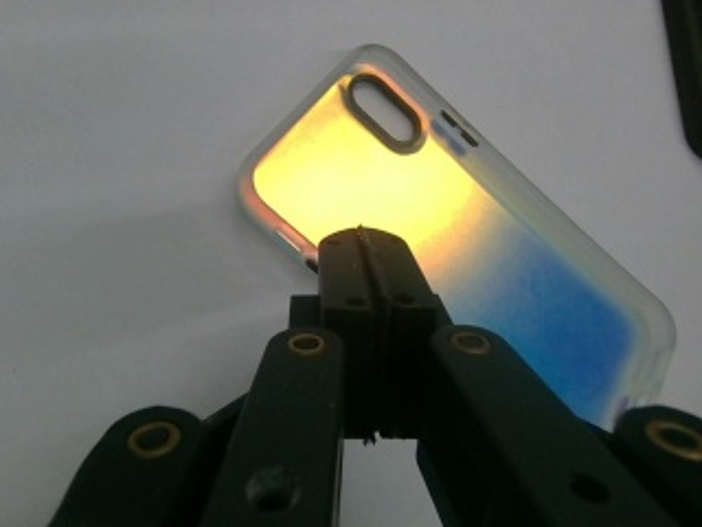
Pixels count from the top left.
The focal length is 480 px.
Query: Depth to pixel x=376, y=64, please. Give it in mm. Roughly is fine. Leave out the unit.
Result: 170
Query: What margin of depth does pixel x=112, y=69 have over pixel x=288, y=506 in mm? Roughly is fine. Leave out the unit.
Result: 88
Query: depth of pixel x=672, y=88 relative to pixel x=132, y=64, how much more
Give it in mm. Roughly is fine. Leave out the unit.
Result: 90
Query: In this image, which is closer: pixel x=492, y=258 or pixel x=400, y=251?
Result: pixel x=400, y=251
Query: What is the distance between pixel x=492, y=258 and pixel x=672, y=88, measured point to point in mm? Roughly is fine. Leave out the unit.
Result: 138
